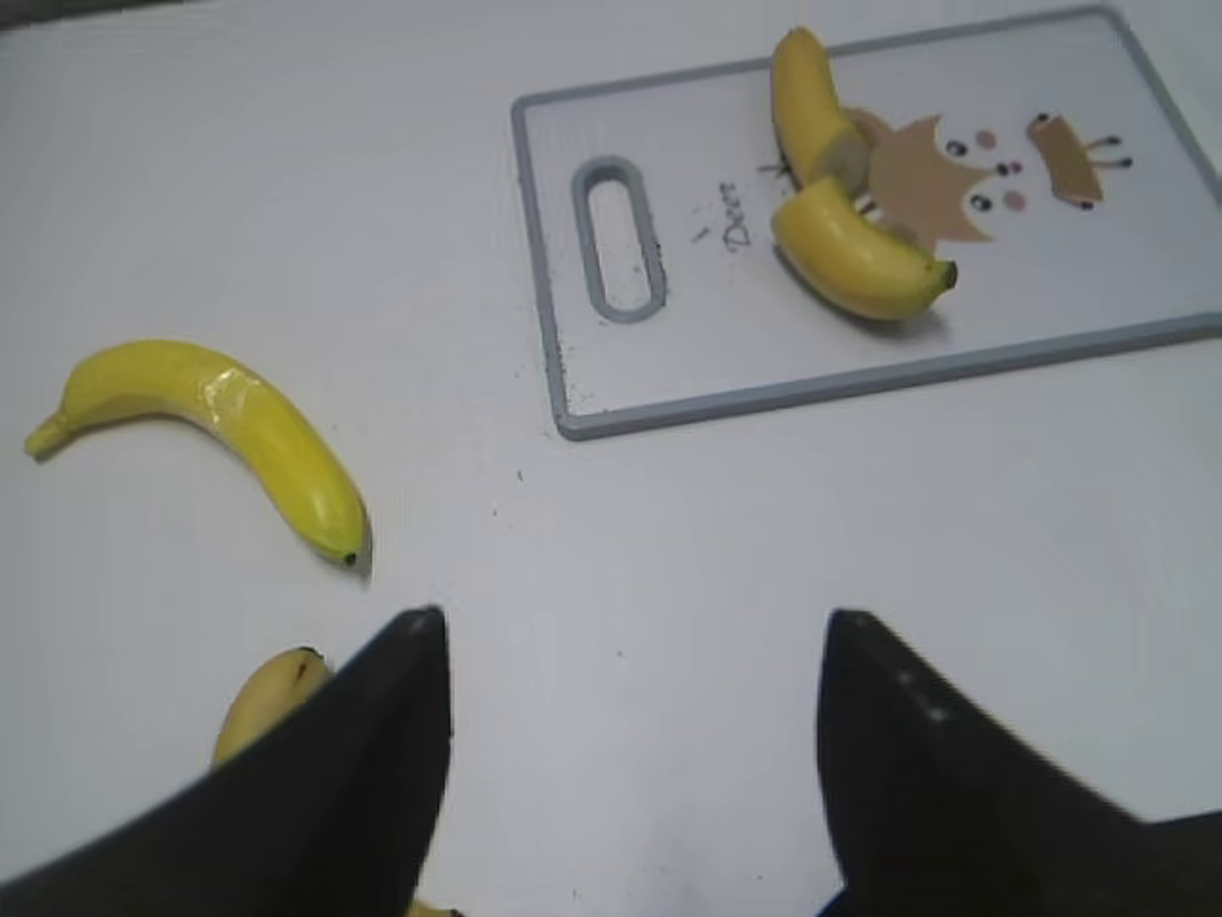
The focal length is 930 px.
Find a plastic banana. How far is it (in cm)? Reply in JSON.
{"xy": [867, 272], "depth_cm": 43.3}
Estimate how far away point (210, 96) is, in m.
0.580
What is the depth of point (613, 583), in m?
0.415
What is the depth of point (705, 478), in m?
0.436
